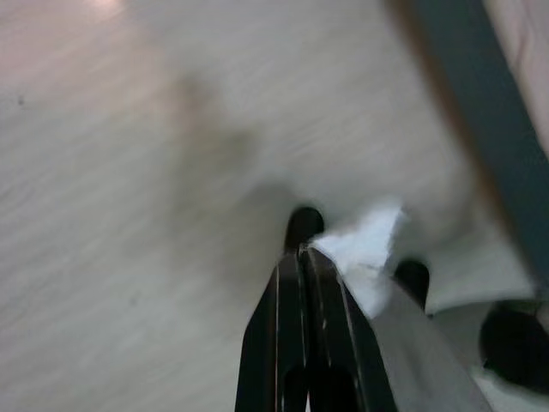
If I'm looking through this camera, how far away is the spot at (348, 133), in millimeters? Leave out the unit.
624
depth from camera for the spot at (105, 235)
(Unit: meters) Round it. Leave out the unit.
0.62
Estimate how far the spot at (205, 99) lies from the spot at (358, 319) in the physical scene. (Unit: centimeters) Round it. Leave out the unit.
58
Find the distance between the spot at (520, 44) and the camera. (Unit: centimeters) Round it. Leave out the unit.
37
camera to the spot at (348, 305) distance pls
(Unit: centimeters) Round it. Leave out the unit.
8
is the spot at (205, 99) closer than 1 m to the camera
Yes.
